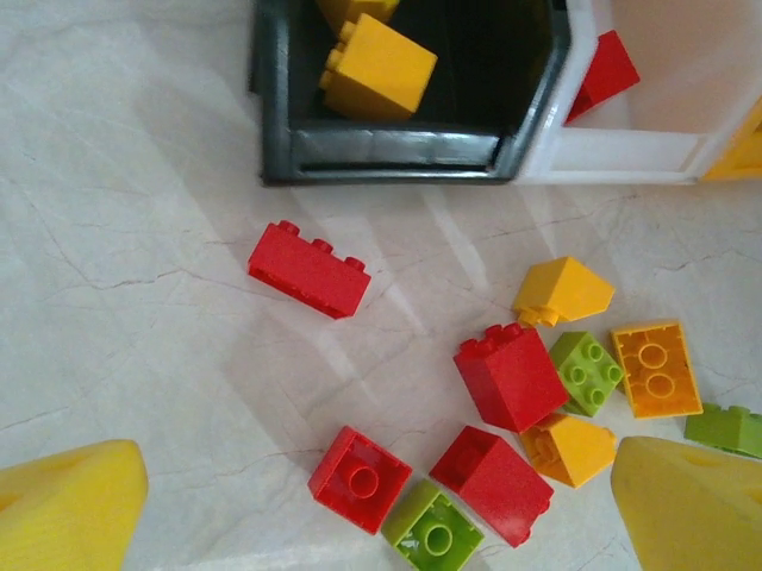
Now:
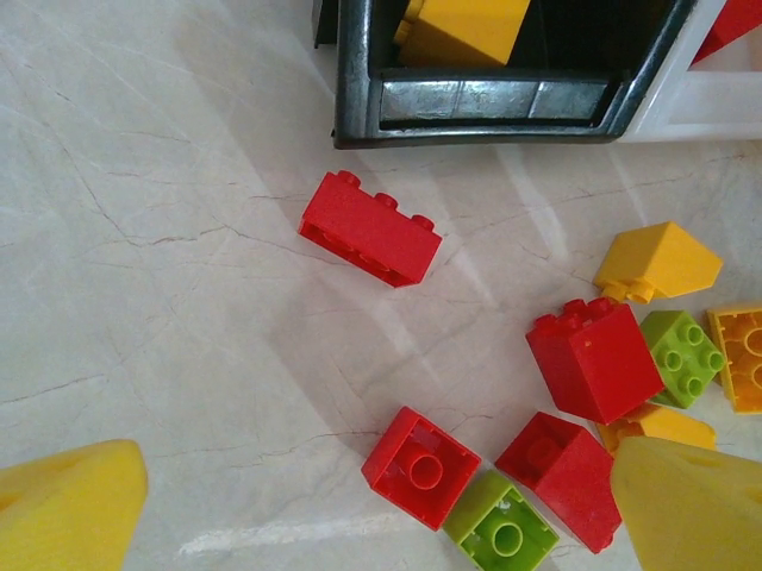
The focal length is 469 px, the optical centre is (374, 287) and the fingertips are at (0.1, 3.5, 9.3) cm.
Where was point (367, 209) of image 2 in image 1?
[305, 254]
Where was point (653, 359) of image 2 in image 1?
[558, 375]
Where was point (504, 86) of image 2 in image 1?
[407, 136]
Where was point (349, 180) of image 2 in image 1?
[289, 229]
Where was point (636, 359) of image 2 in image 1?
[543, 375]
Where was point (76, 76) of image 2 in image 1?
[42, 139]
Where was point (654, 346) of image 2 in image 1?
[562, 363]
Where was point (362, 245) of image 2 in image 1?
[303, 284]
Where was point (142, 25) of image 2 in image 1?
[104, 93]
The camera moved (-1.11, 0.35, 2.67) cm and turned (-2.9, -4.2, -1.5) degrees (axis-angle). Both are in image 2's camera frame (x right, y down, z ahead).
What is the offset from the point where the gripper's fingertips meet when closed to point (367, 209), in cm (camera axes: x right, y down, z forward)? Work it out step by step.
Match in image 1: (305, 254)
Lens distortion: small
Without the rotation = (305, 254) rotated by (2.9, 4.2, 1.5) degrees = (341, 229)
Parallax in x = 341 − 367 = -26 px
Pixels from centre = 341 − 374 = -33 px
Depth = (focal length × move right − pixels from centre × move ahead) ÷ parallax = (469 × (-1.11) − (-33) × 2.67) ÷ (-26) = (-520.59 − (-88.11)) ÷ (-26) = -432.48 ÷ (-26) = 16.6 cm
Right of the camera = (x − centre x) × depth ÷ focal length = (367 − 374) × 16.6 ÷ 469 = -0.2 cm
Down from the camera = (y − centre y) × depth ÷ focal length = (209 − 287) × 16.6 ÷ 469 = -2.8 cm
Offset = (right, down, depth) − fingertips = (-0.2, -2.8, 16.6) − (0.1, 3.5, 9.3) = (-0.3, -6.3, 7.3) cm
Between the fingers? no
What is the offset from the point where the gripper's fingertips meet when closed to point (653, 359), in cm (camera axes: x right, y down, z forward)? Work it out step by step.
Match in image 1: (558, 375)
Lens distortion: small
Without the rotation = (558, 375) rotated by (2.9, 4.2, 1.5) degrees = (595, 358)
Parallax in x = 595 − 653 = -58 px
Pixels from centre = 595 − 374 = 221 px
Depth = (focal length × move right − pixels from centre × move ahead) ÷ parallax = (469 × (-1.11) − 221 × 2.67) ÷ (-58) = (-520.59 − 590.07) ÷ (-58) = -1110.66 ÷ (-58) = 19.1 cm
Right of the camera ≈ 11.5 cm
Down from the camera ≈ 3.0 cm
Offset = (right, down, depth) − fingertips = (11.5, 3.0, 19.1) − (0.1, 3.5, 9.3) = (11.4, -0.5, 9.8) cm
Between the fingers? no
